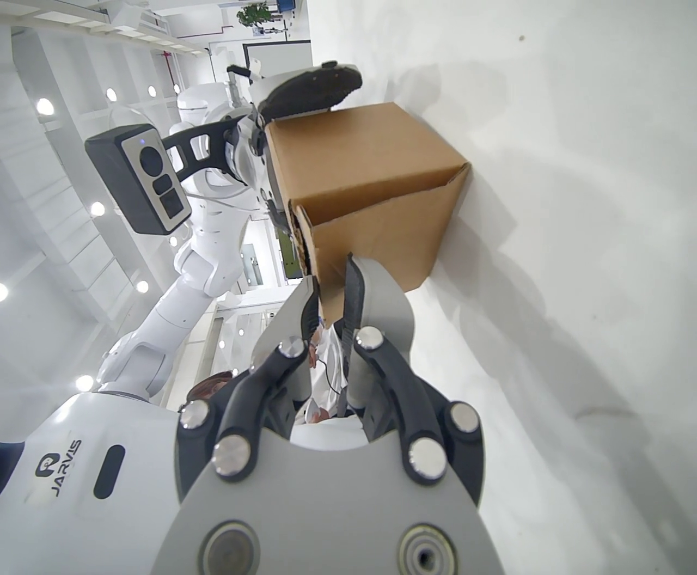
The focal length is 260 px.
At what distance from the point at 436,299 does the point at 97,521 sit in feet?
1.62

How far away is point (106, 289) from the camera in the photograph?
4061 millimetres

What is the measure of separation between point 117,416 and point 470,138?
1.875 feet

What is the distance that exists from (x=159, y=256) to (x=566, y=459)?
6316 millimetres

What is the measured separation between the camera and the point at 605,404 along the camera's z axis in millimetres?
62

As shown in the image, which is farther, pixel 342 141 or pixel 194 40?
pixel 194 40

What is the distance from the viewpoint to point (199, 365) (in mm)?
4889

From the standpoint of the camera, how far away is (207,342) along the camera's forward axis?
203.11 inches

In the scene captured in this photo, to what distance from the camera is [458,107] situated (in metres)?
0.10

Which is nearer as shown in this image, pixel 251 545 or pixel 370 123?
pixel 251 545

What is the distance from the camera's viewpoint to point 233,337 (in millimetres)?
5586

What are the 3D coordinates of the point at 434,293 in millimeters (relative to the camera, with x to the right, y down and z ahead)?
(56, 15, 161)

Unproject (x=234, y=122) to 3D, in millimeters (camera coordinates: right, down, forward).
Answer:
(-97, -129, 224)

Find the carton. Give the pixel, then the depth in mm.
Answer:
(370, 179), 106 mm

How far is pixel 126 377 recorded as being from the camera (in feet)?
1.60

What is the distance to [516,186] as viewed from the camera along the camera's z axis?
0.271ft

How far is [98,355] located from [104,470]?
5082 millimetres

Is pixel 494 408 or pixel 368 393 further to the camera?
pixel 494 408
